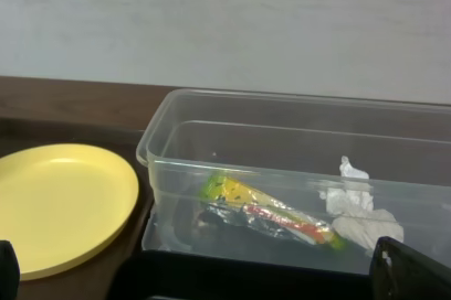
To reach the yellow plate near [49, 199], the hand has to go left.
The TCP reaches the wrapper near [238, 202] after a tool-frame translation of 4 cm right, 9 cm down and 16 cm forward.
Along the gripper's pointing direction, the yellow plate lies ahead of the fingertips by 23 cm.
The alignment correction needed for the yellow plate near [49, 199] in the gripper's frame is 14 cm left and 13 cm down.
